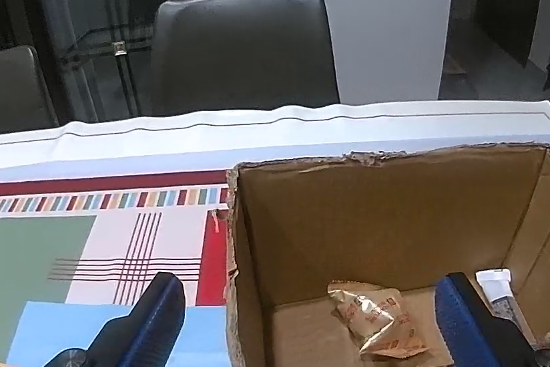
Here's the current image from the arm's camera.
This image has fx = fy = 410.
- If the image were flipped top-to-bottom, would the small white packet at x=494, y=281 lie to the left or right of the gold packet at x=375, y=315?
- right
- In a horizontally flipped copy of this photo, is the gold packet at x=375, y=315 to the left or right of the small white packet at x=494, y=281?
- right
